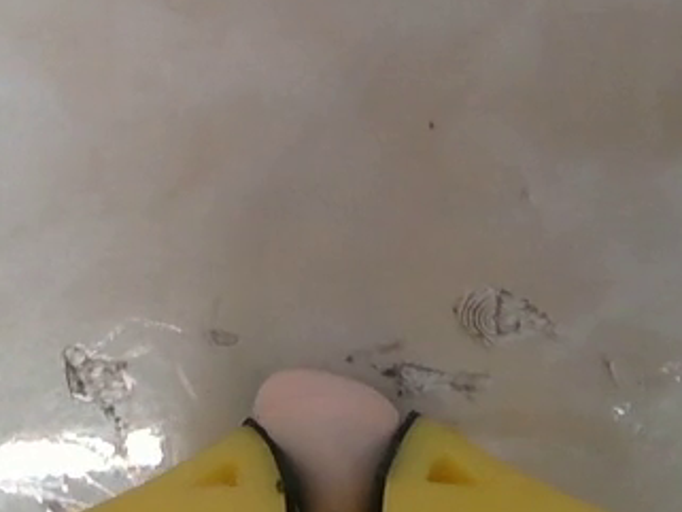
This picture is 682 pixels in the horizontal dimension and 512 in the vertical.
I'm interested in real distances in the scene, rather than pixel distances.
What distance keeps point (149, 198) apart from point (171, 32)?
1.8 centimetres

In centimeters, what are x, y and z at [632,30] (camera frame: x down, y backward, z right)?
(-2.3, -8.4, 3.0)

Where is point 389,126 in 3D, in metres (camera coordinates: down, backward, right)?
(-0.014, -0.088, 0.005)

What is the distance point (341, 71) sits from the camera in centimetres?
8.7

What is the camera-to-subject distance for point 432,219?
91mm

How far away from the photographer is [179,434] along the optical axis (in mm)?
100

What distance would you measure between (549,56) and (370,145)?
0.068 ft

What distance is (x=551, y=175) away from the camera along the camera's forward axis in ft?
0.292

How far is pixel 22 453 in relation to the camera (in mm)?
102

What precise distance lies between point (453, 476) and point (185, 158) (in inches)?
1.69

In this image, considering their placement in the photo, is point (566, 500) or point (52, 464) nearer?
point (566, 500)

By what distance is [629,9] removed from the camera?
0.275ft

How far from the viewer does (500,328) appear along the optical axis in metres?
0.094

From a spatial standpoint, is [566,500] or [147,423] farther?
[147,423]

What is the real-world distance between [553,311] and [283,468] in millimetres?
34

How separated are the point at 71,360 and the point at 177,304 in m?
0.015

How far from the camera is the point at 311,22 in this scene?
0.281 feet

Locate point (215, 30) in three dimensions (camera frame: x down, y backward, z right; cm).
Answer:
(-2.4, -8.6, -1.3)

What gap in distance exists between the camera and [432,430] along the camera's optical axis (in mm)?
92
